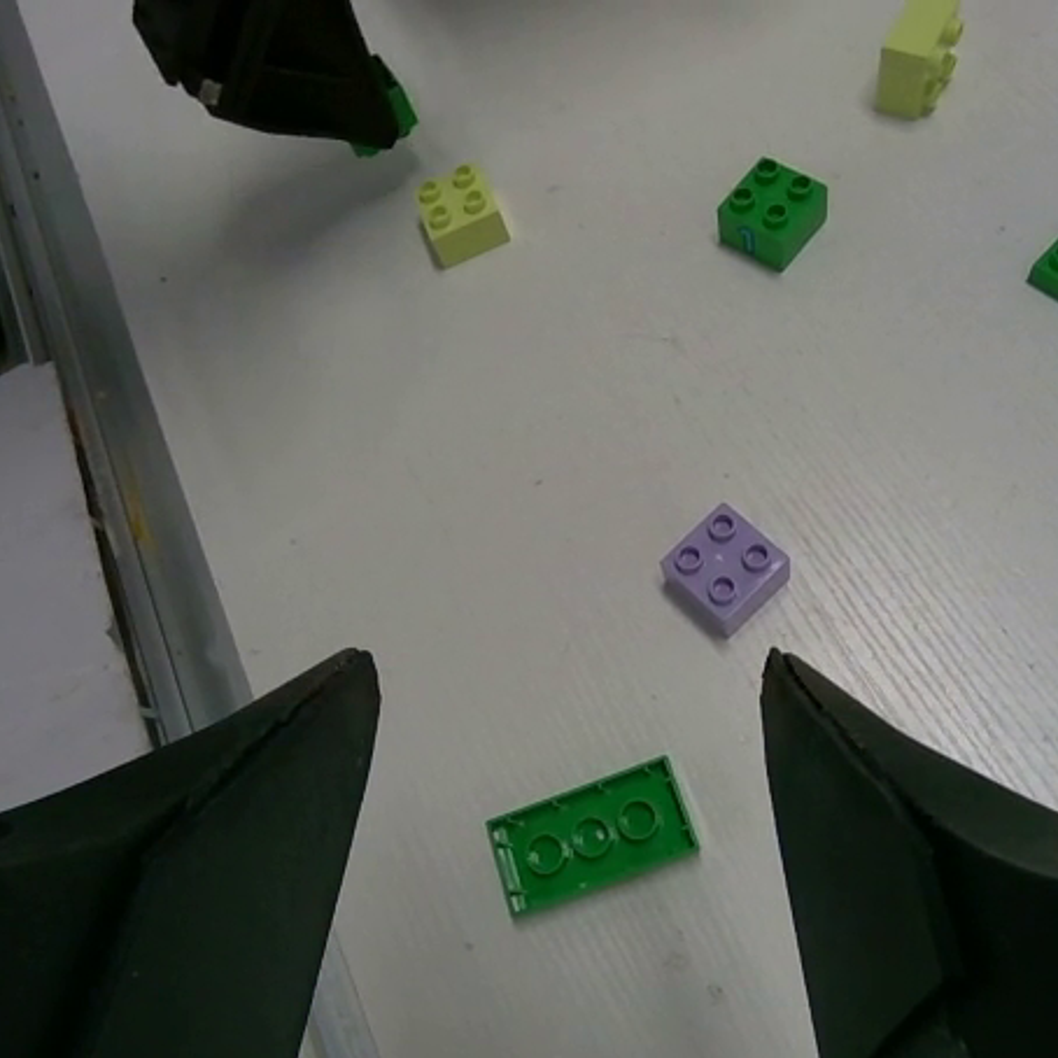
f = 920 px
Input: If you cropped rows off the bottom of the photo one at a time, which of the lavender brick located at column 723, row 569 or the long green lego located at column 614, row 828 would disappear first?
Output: the long green lego
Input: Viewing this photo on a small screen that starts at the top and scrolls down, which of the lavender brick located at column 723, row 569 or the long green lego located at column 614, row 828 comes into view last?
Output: the long green lego
